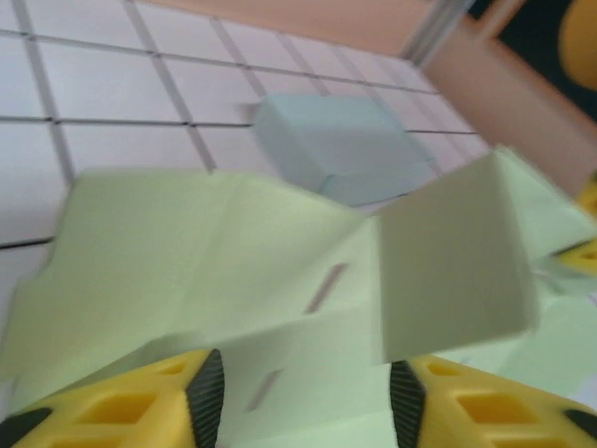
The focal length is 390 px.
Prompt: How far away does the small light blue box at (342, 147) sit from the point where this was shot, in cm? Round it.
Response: 33 centimetres

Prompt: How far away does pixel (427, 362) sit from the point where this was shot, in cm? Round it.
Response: 8 centimetres

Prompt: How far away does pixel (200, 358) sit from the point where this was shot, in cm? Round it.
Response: 8 centimetres

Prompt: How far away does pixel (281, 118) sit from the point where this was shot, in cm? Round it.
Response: 33 centimetres

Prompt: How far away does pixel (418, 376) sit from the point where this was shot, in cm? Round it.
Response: 8 centimetres

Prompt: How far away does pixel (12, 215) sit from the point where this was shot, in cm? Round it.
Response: 21 centimetres

